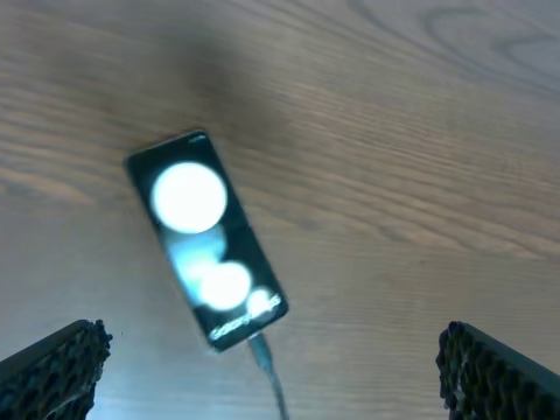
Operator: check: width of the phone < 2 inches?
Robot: no
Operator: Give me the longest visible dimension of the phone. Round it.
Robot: Roughly 6 inches.
